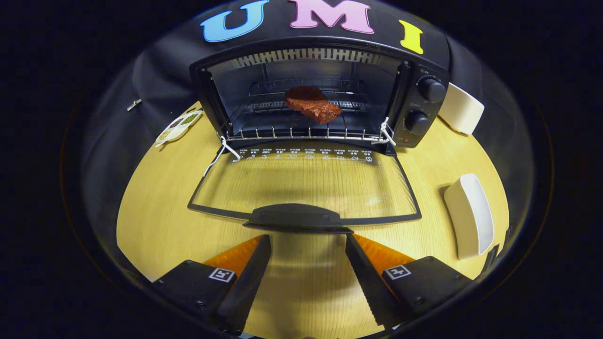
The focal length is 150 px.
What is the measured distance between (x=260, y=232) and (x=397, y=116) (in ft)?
0.810

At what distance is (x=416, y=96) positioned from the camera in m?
0.131

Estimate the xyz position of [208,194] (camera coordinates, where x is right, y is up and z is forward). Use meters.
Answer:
(-0.147, -0.033, 0.200)

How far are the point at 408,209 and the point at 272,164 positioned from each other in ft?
0.682

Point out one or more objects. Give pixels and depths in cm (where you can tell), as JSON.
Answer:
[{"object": "wire rack", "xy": [301, 123]}, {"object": "small divided plate", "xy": [178, 125]}, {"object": "dark handle", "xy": [296, 218], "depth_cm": 13.1}, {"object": "black toaster oven", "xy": [320, 93], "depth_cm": 19.4}, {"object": "white dish", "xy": [471, 214]}]

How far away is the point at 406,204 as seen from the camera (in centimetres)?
17.4

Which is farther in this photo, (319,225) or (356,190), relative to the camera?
(356,190)

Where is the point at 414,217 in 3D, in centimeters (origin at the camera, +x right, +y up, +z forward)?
(14.3, -6.2, 15.9)

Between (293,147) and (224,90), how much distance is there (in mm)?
154

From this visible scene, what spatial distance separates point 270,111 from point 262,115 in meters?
0.019

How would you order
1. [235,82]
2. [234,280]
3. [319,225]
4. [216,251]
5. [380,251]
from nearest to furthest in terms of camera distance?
[234,280], [380,251], [319,225], [216,251], [235,82]

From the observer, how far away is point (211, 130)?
0.306 m

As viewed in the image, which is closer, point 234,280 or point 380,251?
point 234,280

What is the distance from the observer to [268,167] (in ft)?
0.728

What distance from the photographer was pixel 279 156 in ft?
0.765

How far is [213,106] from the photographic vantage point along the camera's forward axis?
0.544 feet

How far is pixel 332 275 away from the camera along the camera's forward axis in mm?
129

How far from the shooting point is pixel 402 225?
0.519 feet
